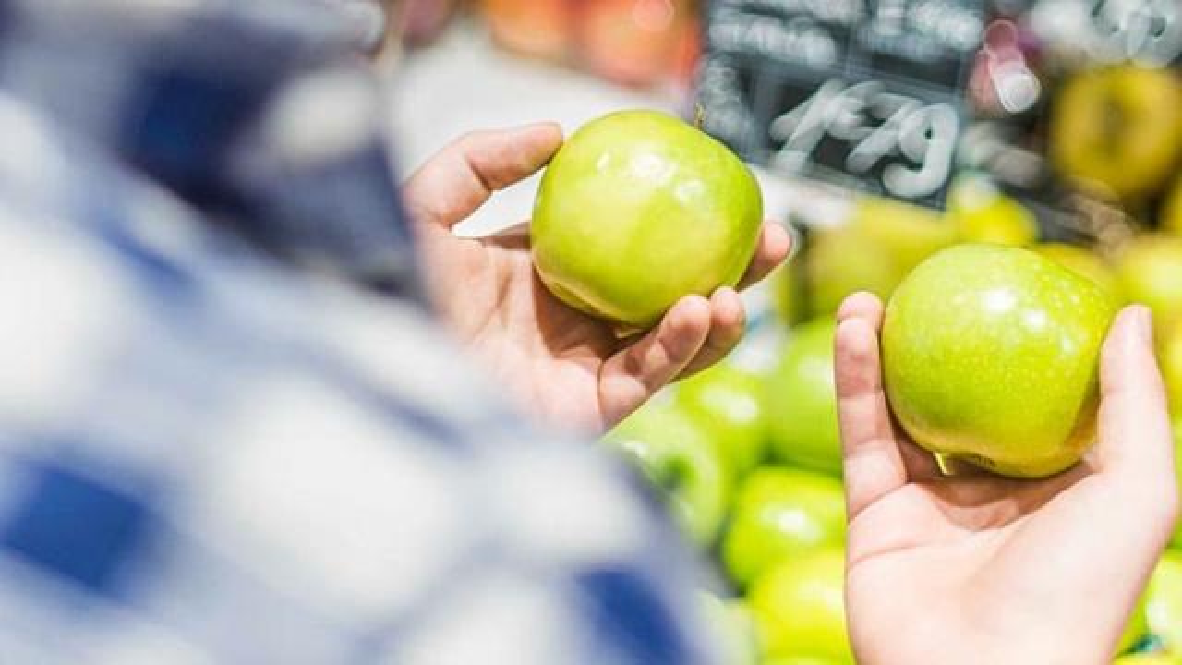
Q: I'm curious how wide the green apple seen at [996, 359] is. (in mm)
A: Something like 78 mm.
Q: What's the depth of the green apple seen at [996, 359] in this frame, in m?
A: Maybe 0.753 m.
